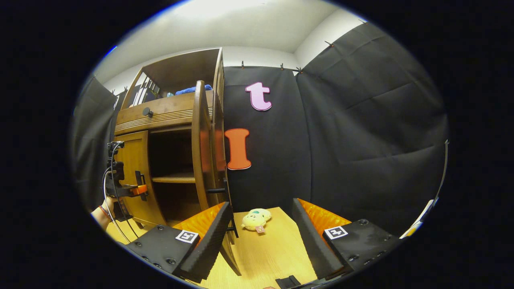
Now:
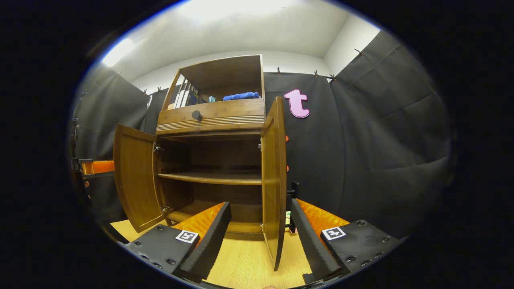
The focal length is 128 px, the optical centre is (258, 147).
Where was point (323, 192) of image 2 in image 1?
[291, 187]
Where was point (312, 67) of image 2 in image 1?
[280, 61]
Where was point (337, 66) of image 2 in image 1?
[306, 59]
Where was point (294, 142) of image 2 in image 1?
[255, 136]
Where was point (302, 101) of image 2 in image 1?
[265, 94]
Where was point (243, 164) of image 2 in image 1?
hidden
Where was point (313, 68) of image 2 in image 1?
[280, 61]
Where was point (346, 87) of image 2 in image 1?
[312, 78]
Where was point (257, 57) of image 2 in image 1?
[216, 50]
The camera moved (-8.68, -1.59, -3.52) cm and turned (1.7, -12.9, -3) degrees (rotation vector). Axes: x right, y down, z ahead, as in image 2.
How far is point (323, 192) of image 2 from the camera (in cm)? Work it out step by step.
Same point in image 1: (291, 187)
Lens distortion: too large to triangulate
Estimated depth ≈ 89.2 cm
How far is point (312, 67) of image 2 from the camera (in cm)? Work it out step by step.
Same point in image 1: (280, 61)
Lens distortion: too large to triangulate
Estimated depth ≈ 181.4 cm
